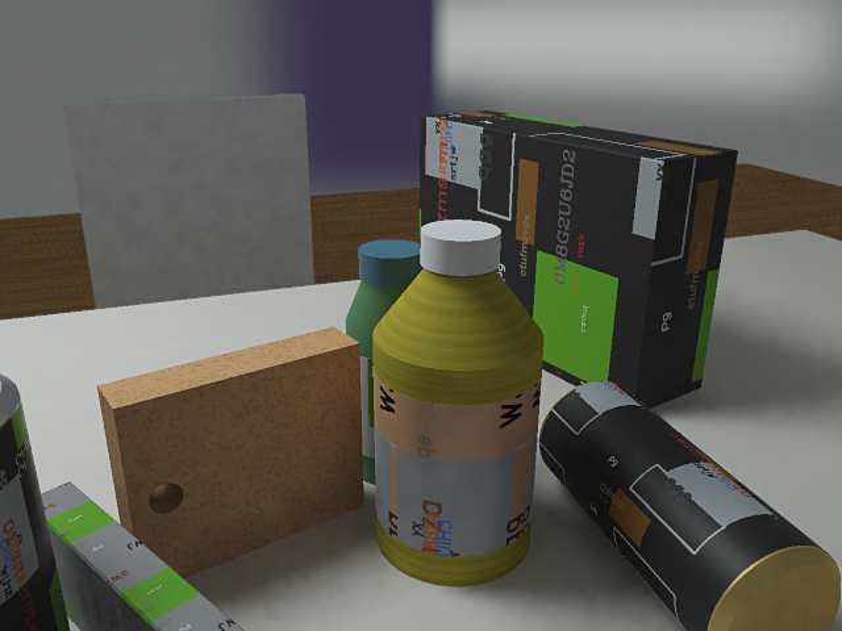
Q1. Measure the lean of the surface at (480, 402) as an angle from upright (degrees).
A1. 1 deg

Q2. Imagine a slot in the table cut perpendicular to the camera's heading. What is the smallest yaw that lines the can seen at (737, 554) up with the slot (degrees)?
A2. 72 deg

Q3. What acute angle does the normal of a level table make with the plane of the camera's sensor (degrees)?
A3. 22 deg

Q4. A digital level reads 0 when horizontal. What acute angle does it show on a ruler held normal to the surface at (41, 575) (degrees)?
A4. 0 deg

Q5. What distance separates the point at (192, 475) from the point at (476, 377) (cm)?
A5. 11.8cm

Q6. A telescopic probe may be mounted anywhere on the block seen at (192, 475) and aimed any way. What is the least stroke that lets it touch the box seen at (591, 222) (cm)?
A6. 16.9cm

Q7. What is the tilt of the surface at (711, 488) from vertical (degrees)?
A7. 85 deg

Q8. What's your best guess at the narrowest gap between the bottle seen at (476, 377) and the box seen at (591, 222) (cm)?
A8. 11.6cm

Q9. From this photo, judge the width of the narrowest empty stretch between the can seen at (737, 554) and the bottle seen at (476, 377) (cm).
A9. 1.6cm

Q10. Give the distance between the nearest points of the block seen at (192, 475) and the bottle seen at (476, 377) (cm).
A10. 1.1cm

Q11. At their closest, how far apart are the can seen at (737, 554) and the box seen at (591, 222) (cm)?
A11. 5.4cm

